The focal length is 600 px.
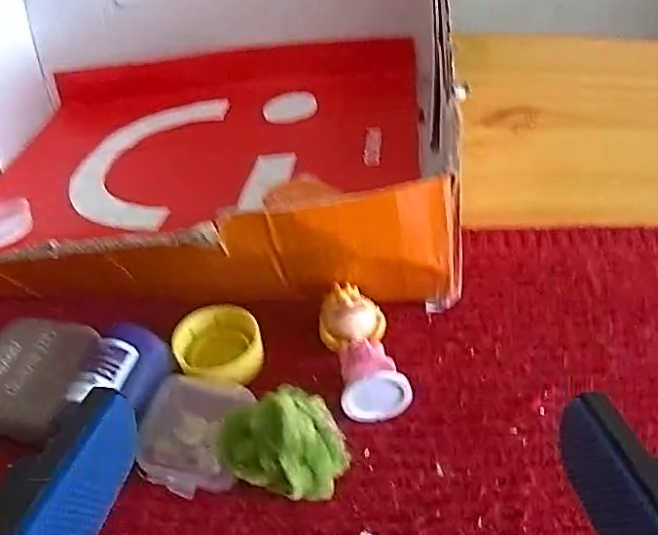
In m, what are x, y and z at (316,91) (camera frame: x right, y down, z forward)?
(-0.007, -0.101, 0.338)

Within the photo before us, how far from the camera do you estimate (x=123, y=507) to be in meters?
0.16

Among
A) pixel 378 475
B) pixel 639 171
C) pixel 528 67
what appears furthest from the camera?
pixel 528 67

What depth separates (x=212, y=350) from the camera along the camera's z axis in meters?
0.20

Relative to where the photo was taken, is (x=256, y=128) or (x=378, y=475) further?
(x=256, y=128)

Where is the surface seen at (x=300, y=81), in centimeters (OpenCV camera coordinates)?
(-1.7, -11.0, 34.8)

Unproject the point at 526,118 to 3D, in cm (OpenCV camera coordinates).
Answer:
(10.6, -8.0, 30.8)

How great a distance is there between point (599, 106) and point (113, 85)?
0.985 feet

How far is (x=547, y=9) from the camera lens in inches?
45.63

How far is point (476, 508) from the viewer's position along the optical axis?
147mm

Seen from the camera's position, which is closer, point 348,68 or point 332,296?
point 332,296

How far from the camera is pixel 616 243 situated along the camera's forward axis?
21.8 centimetres

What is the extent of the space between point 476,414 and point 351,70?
23.8cm

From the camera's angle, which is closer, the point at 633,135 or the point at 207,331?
the point at 207,331

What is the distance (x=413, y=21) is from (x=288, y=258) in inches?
7.82

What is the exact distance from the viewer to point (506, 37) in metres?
0.40

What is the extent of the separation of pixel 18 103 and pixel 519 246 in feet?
1.00

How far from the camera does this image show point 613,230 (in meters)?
0.22

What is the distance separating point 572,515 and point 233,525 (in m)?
0.09

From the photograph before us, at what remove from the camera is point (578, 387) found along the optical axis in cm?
17.1

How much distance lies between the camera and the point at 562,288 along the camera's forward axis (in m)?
0.20

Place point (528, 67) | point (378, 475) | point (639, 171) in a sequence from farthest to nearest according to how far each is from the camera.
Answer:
point (528, 67) > point (639, 171) > point (378, 475)

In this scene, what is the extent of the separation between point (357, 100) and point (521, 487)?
23.3cm
